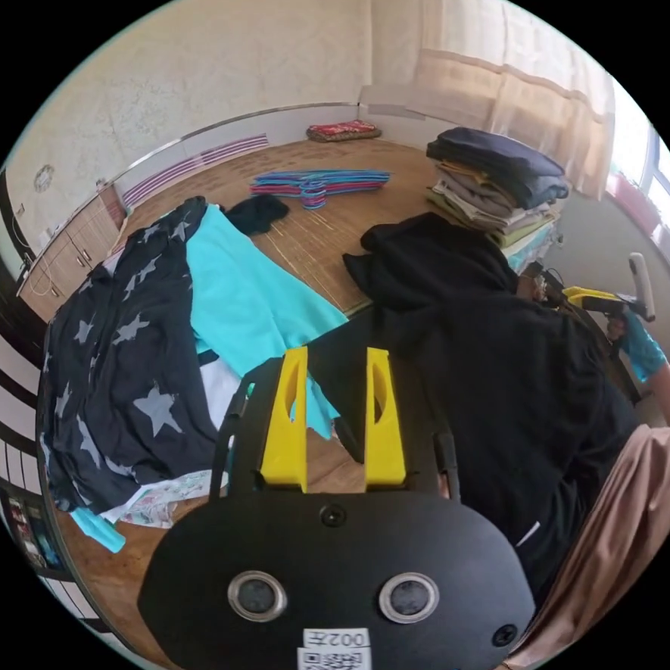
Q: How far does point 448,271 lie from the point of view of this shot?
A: 15.0in
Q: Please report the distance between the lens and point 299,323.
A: 13.0in
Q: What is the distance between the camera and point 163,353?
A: 9.4in
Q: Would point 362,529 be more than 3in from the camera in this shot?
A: No
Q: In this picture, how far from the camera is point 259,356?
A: 9.9in
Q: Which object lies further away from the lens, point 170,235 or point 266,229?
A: Point 266,229
